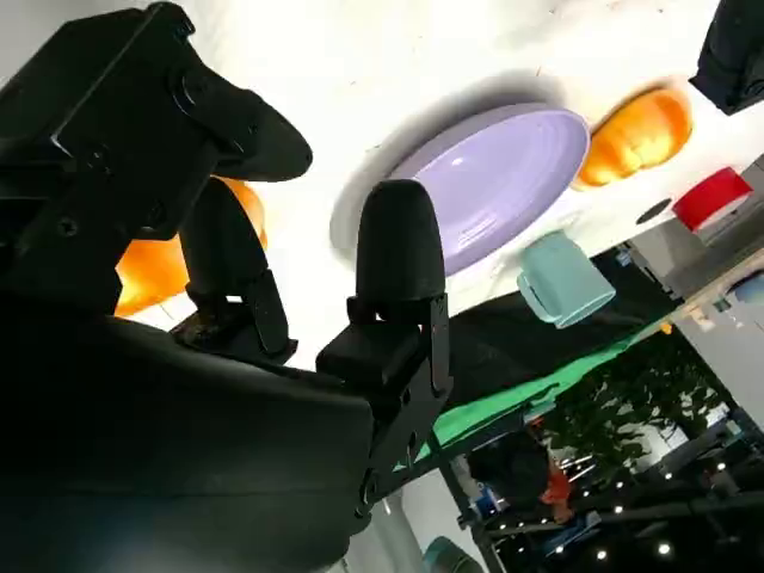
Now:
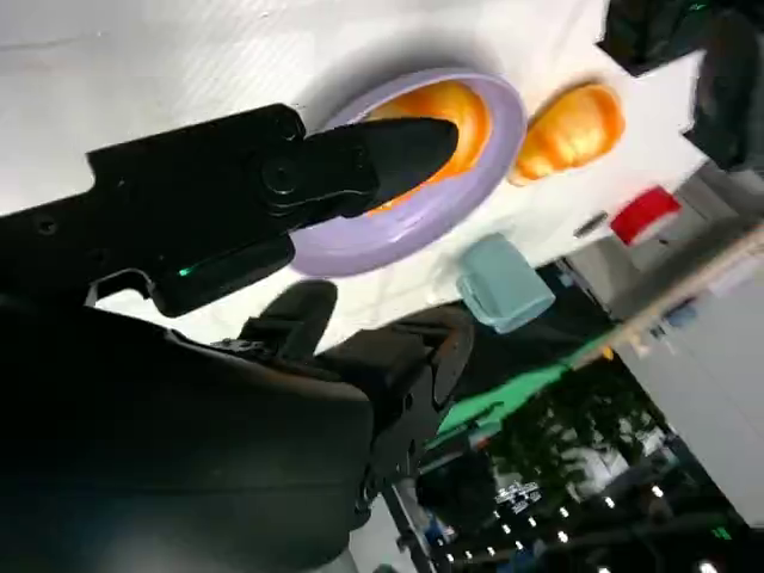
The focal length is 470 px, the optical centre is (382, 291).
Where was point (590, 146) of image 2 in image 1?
[657, 152]
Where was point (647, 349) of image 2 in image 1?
[710, 323]
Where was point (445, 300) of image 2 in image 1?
[505, 292]
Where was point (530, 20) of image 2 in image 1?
[598, 45]
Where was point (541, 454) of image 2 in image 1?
[595, 428]
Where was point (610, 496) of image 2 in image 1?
[669, 469]
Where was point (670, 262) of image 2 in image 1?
[737, 232]
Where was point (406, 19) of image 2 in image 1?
[480, 66]
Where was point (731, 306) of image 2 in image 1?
out of view
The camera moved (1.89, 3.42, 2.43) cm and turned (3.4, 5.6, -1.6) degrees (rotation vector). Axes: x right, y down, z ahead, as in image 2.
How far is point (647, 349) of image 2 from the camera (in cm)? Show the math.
Same point in image 1: (710, 323)
Lens distortion: small
Corrected for the turn = (710, 323) rotated by (-3.4, -5.6, 1.6) degrees = (646, 356)
Disparity in y = 356 - 349 = 7 px, too small to triangulate
Depth by eye ≈ 225.5 cm
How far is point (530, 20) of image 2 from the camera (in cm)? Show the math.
Same point in image 1: (598, 45)
Lens distortion: small
Corrected for the turn = (598, 45) rotated by (-3.4, -5.6, 1.6) degrees = (545, 93)
Disparity in y = 93 - 20 = 73 px
Pixels from centre = 93 - 291 = -198 px
Depth = (focal length * move down - pixels from centre * move ahead) / disparity = (470 * 3.42 - (-198) * 2.43) / 73 = (1607.4 - (-481.14)) / 73 = 2088.54 / 73 = 28.6 cm
